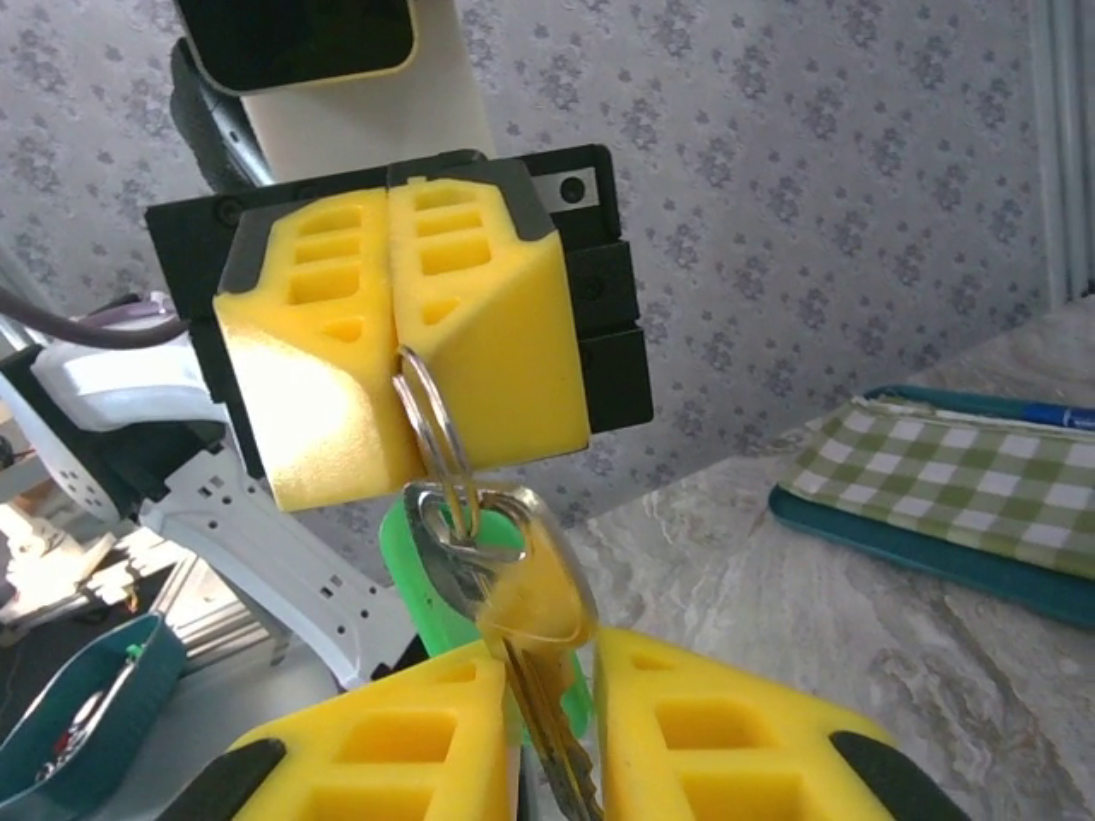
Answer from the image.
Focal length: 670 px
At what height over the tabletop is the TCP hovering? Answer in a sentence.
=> The drop is 14.7 inches.
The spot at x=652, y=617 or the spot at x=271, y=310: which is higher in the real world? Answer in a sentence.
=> It's the spot at x=271, y=310.
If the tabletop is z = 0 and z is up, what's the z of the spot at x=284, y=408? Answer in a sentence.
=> Its height is 16.5 inches.
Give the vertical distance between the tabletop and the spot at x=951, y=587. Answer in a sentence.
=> It's 0.0 inches up.
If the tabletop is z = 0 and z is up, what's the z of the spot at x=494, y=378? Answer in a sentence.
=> Its height is 16.2 inches.
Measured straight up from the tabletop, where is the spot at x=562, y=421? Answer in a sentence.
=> Its height is 15.7 inches.
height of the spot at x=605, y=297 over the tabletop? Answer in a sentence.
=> It's 15.4 inches up.
